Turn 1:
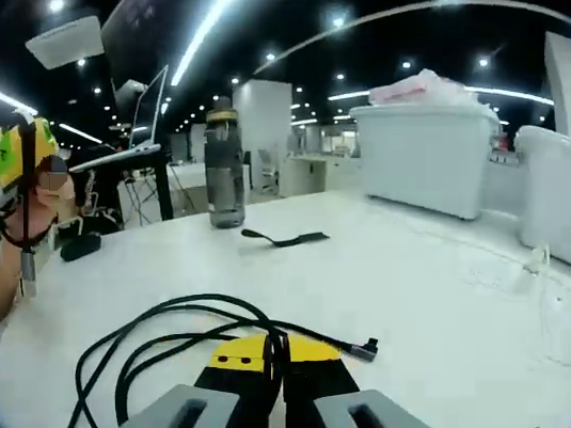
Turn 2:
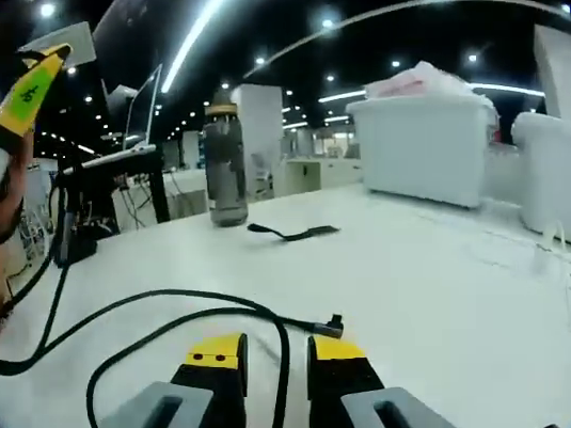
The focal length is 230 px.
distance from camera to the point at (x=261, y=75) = 4.346 m.
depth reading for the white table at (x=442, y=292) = 0.166 m.
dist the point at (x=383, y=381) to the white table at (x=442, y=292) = 0.119 m.
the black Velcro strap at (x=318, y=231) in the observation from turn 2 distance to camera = 0.349 m.
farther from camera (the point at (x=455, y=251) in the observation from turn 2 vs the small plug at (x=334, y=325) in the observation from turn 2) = The point at (x=455, y=251) in the observation from turn 2.
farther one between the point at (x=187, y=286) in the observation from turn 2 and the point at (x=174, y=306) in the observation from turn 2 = The point at (x=187, y=286) in the observation from turn 2.
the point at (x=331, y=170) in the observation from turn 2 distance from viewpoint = 2.965 m.
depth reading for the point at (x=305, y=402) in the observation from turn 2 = 0.088 m.
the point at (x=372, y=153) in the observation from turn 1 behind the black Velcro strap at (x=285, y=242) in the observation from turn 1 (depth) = 0.274 m.
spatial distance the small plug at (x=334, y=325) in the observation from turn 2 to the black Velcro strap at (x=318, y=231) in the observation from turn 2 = 0.216 m.
